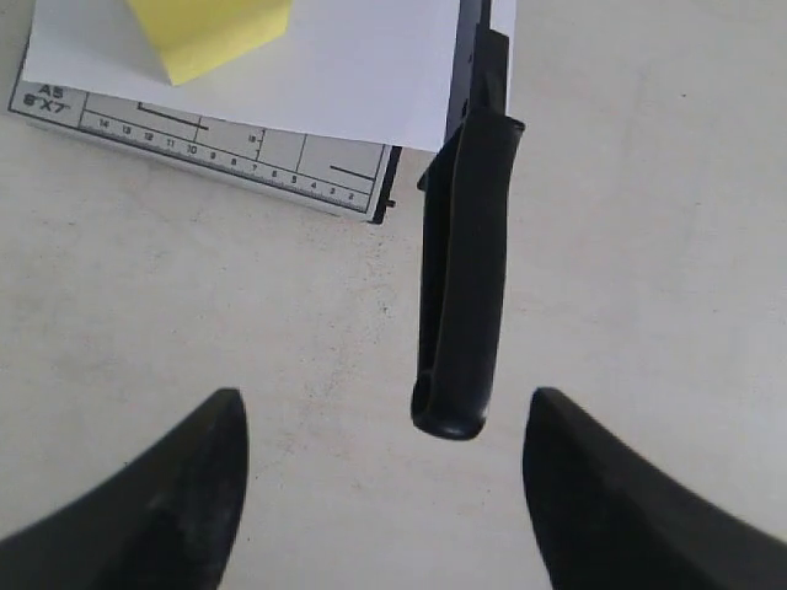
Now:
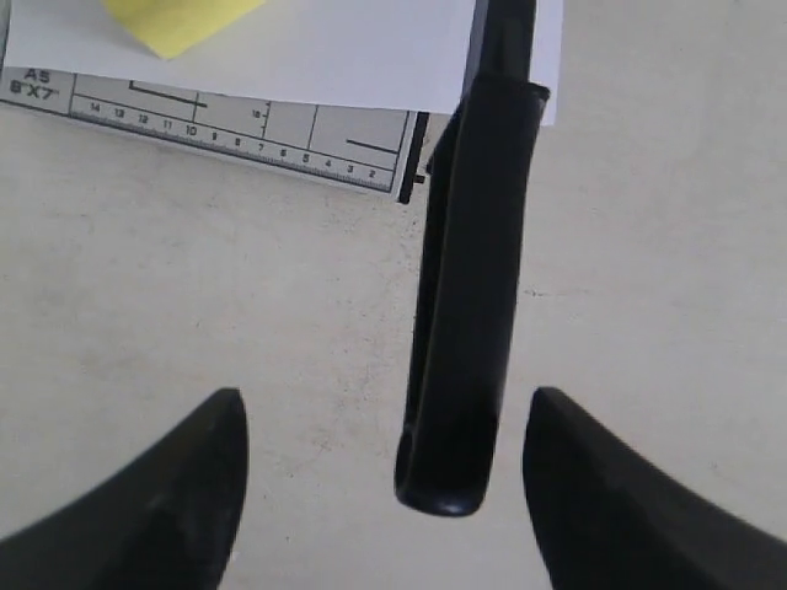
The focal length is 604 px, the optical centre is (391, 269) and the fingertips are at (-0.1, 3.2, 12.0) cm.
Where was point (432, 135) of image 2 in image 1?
[404, 165]
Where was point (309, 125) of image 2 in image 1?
[298, 151]
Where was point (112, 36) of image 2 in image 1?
[132, 61]
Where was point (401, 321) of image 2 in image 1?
[364, 332]
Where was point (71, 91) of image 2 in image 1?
[83, 107]
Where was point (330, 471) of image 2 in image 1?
[293, 473]
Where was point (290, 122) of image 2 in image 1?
[282, 147]
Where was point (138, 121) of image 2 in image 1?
[143, 138]
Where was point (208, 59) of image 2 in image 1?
[211, 88]
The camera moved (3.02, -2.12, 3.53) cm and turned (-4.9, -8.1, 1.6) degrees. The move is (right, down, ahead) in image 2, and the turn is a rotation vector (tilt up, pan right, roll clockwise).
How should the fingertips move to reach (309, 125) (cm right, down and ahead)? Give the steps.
Same point in image 1: (298, 151)
Lens distortion: small
Corrected for the turn = (298, 151) rotated by (4.9, 8.1, -1.6) degrees = (379, 100)
Shift in x = 379 - 309 = 70 px
Pixels from centre = 379 - 391 = -12 px
Depth = (focal length * move right - pixels from centre * move ahead) / shift = (604 * 3.02 - (-12) * 3.53) / 70 = (1824.08 - (-42.36)) / 70 = 1866.44 / 70 = 26.7 cm
Right of the camera = (x - centre x) * depth / focal length = (309 - 391) * 26.7 / 604 = -3.6 cm
Down from the camera = (y - centre y) * depth / focal length = (125 - 269) * 26.7 / 604 = -6.4 cm
Offset = (right, down, depth) - fingertips = (-3.6, -6.4, 26.7) - (-0.1, 3.2, 12.0) = (-3.5, -9.6, 14.7) cm
Between the fingers? no
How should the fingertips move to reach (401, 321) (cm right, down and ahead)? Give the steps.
Same point in image 1: (364, 332)
Lens distortion: small
Corrected for the turn = (364, 332) rotated by (4.9, 8.1, -1.6) degrees = (451, 280)
Shift in x = 451 - 401 = 50 px
Pixels from centre = 451 - 391 = 60 px
Depth = (focal length * move right - pixels from centre * move ahead) / shift = (604 * 3.02 - 60 * 3.53) / 50 = (1824.08 - 211.8) / 50 = 1612.28 / 50 = 32.2 cm
Right of the camera = (x - centre x) * depth / focal length = (401 - 391) * 32.2 / 604 = 0.5 cm
Down from the camera = (y - centre y) * depth / focal length = (321 - 269) * 32.2 / 604 = 2.8 cm
Offset = (right, down, depth) - fingertips = (0.5, 2.8, 32.2) - (-0.1, 3.2, 12.0) = (0.6, -0.4, 20.2) cm
Between the fingers? no
